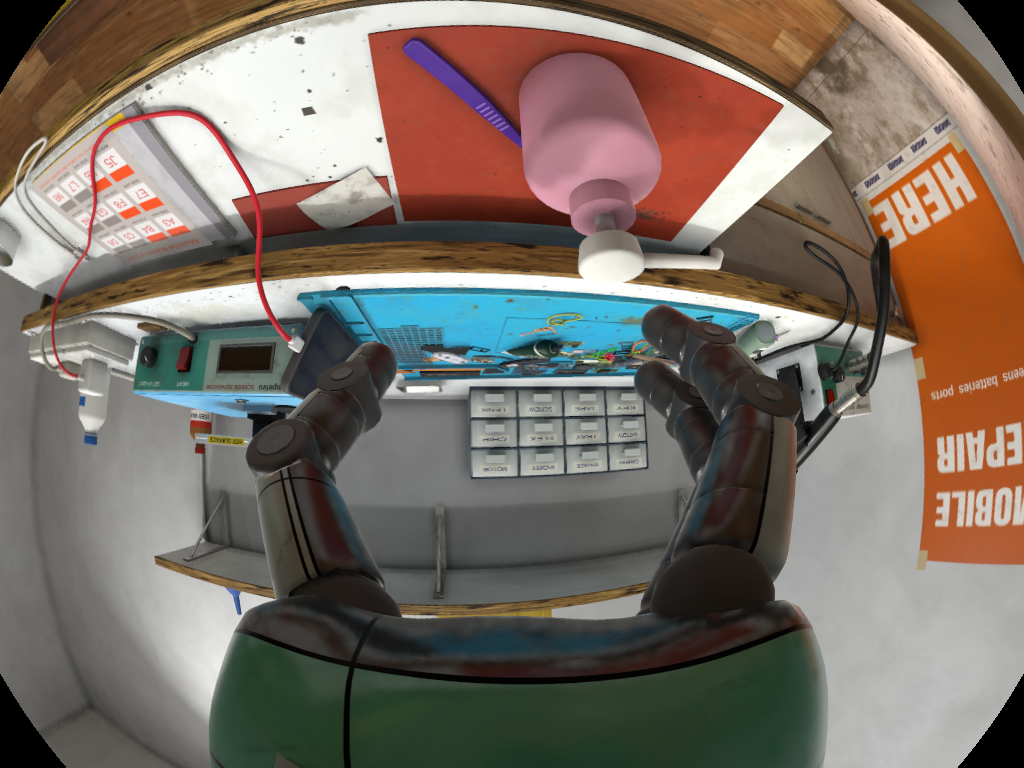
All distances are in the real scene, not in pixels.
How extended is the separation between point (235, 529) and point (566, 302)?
3.289 ft

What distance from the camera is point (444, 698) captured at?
22 millimetres

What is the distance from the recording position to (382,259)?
0.793 ft

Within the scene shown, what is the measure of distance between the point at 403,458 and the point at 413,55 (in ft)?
2.612

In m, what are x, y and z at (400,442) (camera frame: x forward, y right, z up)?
(0.815, -0.268, -0.140)

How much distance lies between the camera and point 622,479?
872 millimetres

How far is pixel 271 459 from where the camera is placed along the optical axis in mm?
71

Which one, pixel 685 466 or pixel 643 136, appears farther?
pixel 685 466

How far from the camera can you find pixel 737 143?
0.181 m

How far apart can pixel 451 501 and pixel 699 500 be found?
816 millimetres

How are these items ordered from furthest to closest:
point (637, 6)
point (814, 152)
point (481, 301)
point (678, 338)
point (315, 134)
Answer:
point (814, 152) > point (637, 6) > point (481, 301) > point (315, 134) > point (678, 338)

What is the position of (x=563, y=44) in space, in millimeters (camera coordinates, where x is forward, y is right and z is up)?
(128, 28, 184)

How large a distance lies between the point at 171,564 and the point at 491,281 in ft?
3.020

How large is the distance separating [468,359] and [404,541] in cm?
54.2

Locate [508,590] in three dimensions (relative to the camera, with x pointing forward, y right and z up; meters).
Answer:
(0.637, -0.007, -0.419)

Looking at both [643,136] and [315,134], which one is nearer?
[643,136]

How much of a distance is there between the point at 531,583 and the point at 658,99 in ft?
2.609

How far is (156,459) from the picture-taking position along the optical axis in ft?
2.232

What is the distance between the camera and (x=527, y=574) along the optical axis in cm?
73.3

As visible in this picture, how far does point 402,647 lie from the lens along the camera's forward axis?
2.9 centimetres

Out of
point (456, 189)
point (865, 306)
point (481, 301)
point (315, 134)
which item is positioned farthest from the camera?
point (865, 306)

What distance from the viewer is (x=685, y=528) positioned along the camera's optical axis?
4.8 cm

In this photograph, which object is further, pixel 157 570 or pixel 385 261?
pixel 157 570
